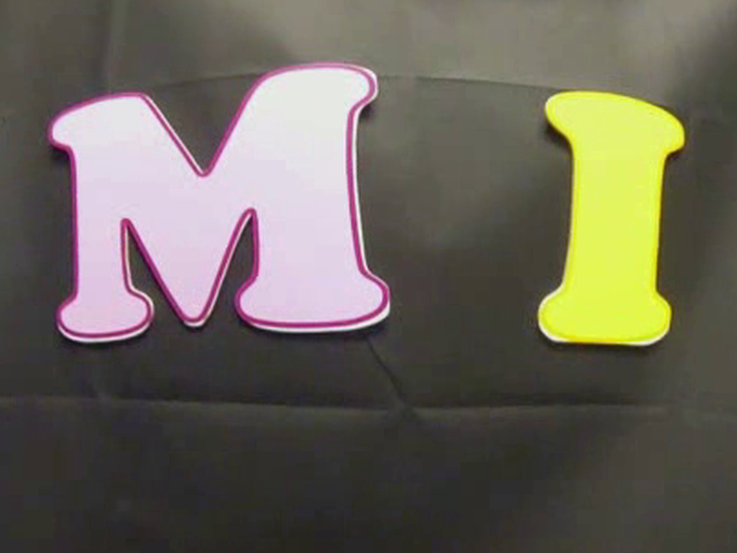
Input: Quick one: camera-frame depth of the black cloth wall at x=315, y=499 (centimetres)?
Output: 57.5cm
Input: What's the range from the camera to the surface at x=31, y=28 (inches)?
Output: 24.0in
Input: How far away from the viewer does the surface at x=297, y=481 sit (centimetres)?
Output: 57.7cm
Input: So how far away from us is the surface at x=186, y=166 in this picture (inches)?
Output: 23.6in
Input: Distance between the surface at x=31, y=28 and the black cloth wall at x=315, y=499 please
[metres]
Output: 0.773m
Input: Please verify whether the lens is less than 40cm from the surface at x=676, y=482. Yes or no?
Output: No
